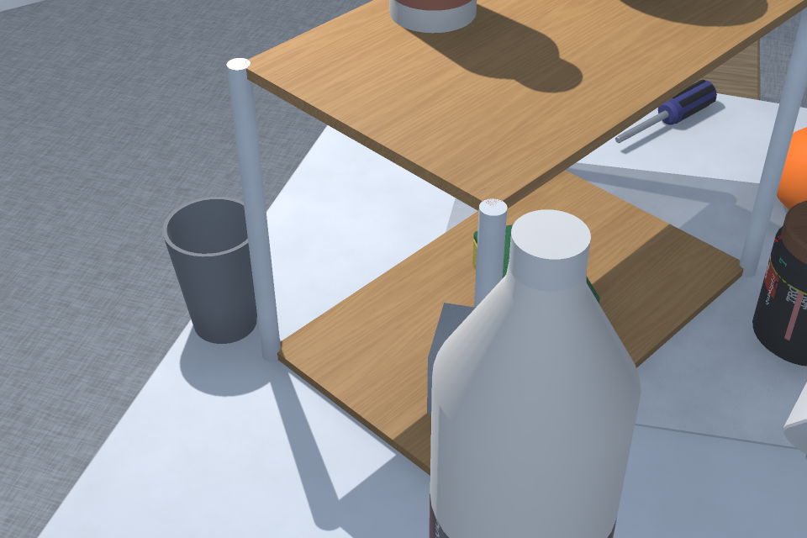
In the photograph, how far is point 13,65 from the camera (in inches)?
115.55

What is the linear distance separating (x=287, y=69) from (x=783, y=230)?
0.36m

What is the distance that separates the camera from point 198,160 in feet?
8.56

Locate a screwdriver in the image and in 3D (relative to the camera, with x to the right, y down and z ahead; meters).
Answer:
(677, 108), at (0.251, -0.147, 1.022)

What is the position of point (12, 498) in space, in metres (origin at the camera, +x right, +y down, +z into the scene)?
(-0.653, 0.384, 1.869)

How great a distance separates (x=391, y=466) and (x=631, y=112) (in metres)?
0.28

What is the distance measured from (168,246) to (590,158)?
16.13 inches

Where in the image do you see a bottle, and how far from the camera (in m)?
(533, 400), 0.437 m

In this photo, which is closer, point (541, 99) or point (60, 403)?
point (541, 99)

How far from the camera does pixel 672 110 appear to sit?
1022 millimetres

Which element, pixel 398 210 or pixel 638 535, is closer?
pixel 638 535

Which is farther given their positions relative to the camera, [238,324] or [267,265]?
[238,324]

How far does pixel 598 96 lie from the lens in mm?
625

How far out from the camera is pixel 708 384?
787 mm

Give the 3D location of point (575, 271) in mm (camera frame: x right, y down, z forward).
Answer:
(64, 1, 420)

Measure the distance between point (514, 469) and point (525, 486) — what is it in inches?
0.42

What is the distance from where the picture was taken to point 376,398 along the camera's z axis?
0.77 meters

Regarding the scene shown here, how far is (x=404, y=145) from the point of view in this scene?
0.59 metres

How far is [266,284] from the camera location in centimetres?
75.8
